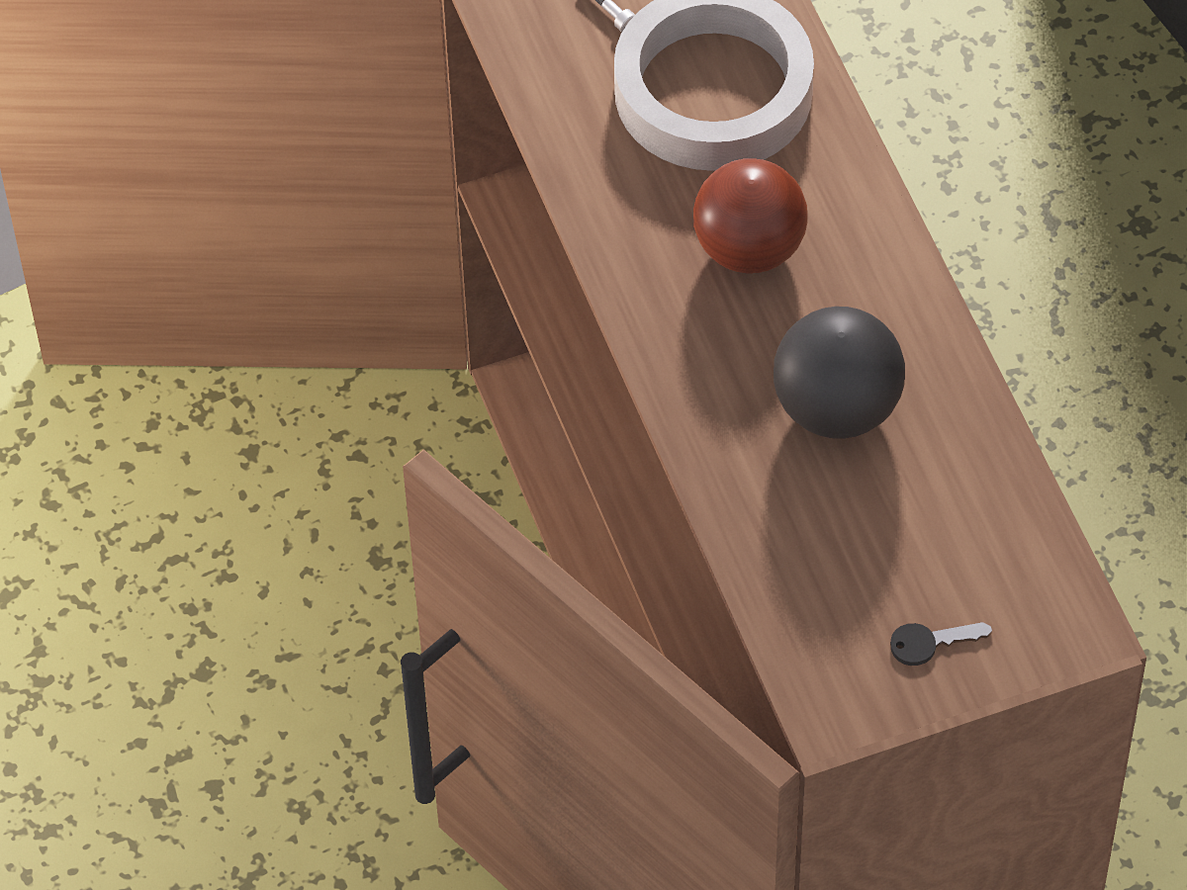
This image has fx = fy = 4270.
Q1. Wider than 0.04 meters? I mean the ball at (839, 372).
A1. Yes

